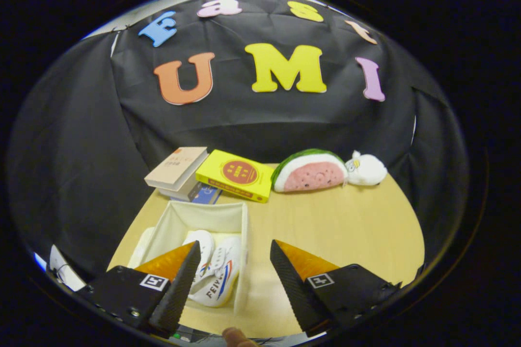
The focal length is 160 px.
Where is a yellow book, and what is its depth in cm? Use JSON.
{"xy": [228, 171], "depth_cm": 55.7}
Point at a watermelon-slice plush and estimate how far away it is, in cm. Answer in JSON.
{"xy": [312, 170], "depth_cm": 48.2}
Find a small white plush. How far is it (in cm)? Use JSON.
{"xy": [367, 171], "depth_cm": 44.2}
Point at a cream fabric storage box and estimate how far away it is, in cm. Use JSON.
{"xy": [222, 218], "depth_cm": 35.9}
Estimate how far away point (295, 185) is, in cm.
50.9
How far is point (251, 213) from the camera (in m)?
0.498
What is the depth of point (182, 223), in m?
0.387
